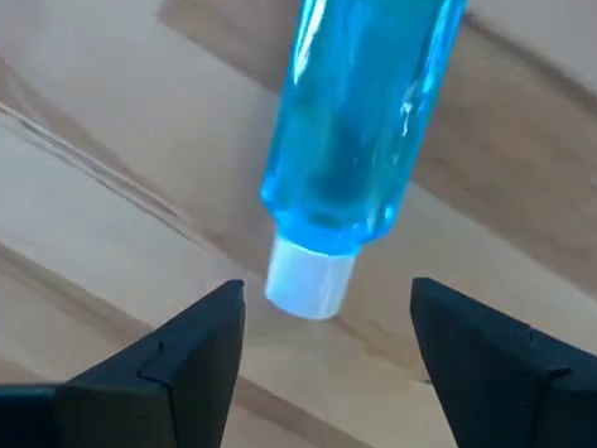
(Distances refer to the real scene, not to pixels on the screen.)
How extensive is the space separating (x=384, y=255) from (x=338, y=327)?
0.03 meters

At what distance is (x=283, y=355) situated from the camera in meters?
0.14

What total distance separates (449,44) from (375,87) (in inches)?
0.86

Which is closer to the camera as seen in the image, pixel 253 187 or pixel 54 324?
pixel 253 187

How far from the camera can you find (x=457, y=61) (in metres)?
0.10

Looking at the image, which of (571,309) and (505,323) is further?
(571,309)

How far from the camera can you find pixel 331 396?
5.68 inches

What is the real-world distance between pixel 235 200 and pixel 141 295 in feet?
0.16

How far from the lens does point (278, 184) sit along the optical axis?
102 mm

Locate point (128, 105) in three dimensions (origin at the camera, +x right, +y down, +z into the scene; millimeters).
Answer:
(-49, -34, 116)

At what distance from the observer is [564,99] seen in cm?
10.5

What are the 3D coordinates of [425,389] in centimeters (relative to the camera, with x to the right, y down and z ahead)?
(4.4, 5.6, 13.9)

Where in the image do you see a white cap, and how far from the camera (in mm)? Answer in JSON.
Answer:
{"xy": [308, 280], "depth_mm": 107}

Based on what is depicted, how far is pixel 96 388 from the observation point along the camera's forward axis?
0.134ft

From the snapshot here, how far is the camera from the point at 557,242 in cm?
11.8

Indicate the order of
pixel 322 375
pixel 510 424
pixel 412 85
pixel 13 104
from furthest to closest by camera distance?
1. pixel 322 375
2. pixel 13 104
3. pixel 412 85
4. pixel 510 424

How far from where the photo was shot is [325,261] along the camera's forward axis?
104 mm

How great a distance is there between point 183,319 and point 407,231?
0.07 metres
